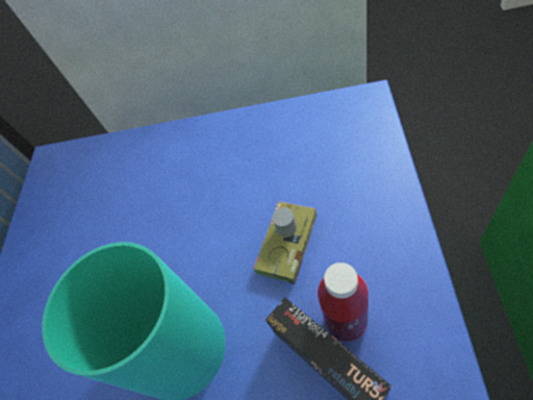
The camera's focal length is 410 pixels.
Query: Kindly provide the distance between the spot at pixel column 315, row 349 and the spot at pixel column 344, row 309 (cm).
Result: 6.0
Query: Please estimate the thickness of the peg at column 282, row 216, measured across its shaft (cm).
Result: 2.7
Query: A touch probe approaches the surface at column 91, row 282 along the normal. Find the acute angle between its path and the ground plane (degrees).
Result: 0
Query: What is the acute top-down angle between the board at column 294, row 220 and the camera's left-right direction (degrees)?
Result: 71
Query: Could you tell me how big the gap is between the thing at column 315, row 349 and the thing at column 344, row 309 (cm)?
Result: 1.0
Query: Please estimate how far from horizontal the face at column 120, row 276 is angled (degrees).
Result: 90
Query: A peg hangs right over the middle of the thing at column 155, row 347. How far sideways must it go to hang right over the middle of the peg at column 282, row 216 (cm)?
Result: 20.4
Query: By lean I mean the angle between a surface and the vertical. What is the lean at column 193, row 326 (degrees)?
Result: 0
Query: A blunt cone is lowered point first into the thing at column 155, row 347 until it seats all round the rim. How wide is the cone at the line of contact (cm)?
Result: 11.4
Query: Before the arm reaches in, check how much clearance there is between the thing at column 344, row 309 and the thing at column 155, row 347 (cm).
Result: 12.5
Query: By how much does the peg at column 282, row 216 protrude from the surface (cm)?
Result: 3.2
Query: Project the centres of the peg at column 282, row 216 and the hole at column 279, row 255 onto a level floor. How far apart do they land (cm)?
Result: 4.1
